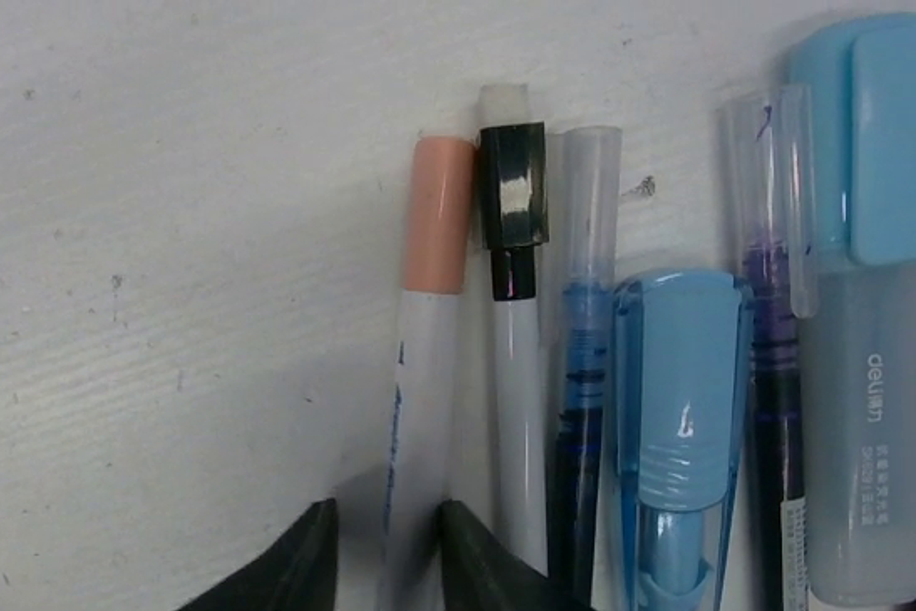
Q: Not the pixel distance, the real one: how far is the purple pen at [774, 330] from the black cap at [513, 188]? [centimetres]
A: 6.1cm
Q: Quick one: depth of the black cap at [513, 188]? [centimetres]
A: 12.6cm
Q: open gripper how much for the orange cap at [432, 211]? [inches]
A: 0.5in
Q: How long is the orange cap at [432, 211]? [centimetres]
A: 3.0cm
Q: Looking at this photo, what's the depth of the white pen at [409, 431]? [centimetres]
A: 13.6cm
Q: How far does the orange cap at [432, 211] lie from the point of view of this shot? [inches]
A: 5.1in
